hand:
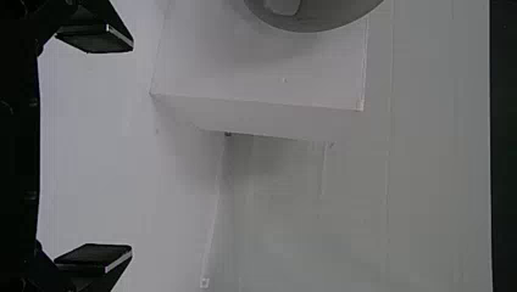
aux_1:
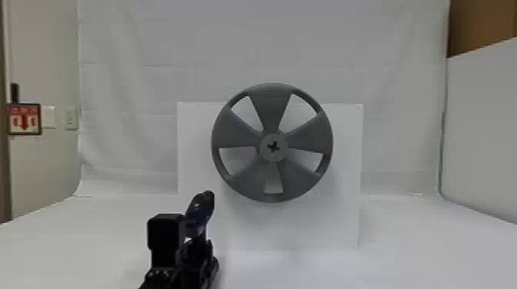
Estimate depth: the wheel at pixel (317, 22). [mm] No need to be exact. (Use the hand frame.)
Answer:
400 mm
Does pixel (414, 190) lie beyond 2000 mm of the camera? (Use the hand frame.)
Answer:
No
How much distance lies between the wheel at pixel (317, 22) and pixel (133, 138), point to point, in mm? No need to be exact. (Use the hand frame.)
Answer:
376 mm
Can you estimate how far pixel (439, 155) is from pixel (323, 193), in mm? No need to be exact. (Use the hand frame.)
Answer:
455 mm
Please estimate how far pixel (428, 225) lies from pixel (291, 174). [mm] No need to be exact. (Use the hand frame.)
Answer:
524 mm
